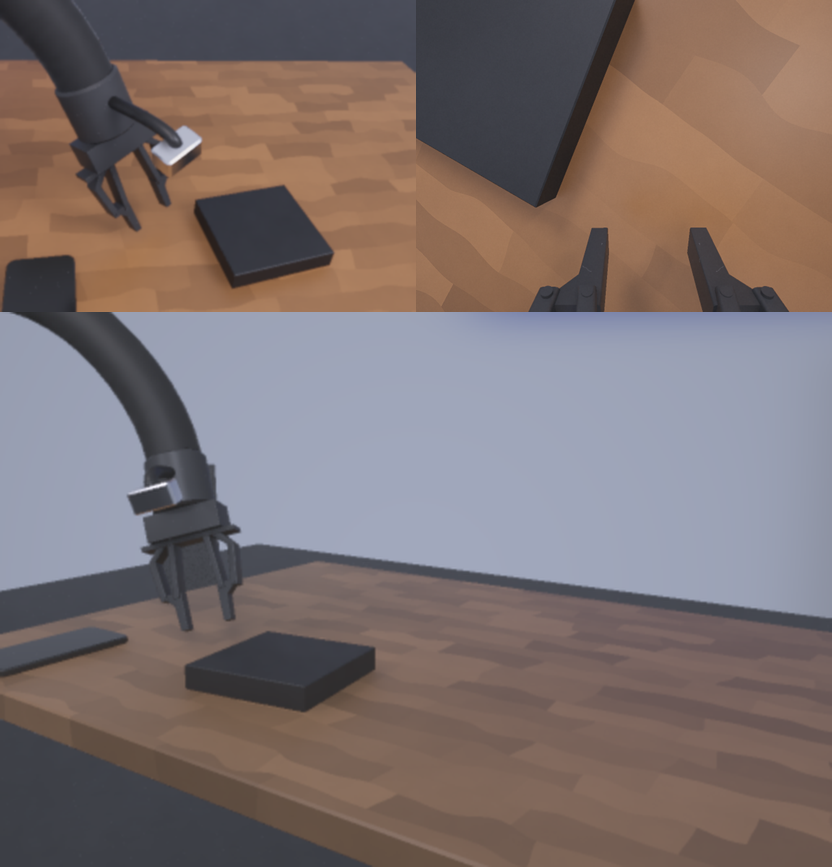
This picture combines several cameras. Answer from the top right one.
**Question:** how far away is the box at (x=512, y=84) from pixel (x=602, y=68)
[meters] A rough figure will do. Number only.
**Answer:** 0.05

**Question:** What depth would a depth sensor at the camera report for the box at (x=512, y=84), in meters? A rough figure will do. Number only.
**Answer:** 0.16

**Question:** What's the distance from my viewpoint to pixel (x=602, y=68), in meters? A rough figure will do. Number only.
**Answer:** 0.16

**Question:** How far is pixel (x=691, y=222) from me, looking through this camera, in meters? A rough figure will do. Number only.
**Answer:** 0.16

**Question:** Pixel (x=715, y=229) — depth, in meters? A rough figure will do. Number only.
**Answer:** 0.16

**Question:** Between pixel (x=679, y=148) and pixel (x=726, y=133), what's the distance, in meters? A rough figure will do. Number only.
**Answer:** 0.03

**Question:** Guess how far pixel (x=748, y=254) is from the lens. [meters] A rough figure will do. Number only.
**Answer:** 0.16

